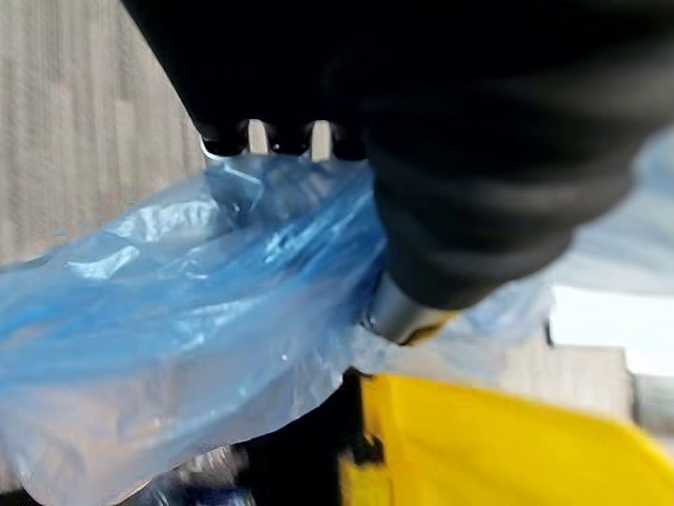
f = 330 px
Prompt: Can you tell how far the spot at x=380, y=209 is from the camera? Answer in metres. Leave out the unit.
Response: 0.075

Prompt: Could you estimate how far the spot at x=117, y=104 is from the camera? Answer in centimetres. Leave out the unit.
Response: 57.2

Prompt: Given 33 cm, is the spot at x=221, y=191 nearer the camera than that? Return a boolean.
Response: True

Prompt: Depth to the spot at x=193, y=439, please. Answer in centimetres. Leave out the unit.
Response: 13.7

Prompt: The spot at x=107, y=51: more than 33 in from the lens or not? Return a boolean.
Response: False

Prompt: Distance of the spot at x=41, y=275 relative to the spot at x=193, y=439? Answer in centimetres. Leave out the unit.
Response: 9.6

